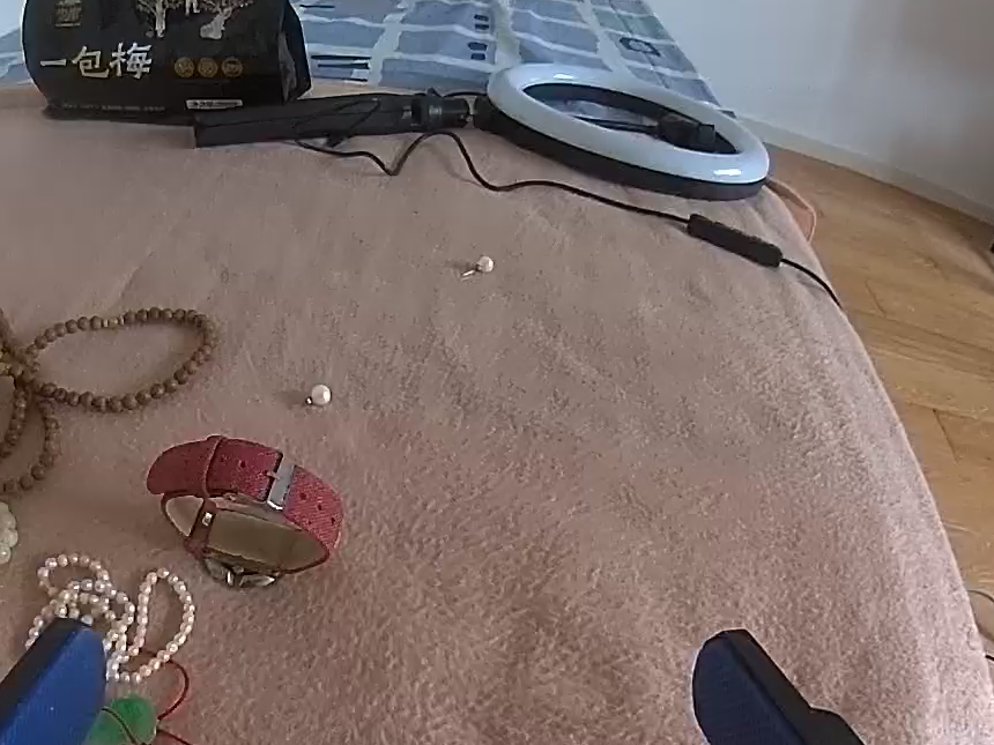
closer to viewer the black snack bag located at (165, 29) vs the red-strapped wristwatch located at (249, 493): red-strapped wristwatch
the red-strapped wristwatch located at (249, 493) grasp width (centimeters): 6.1
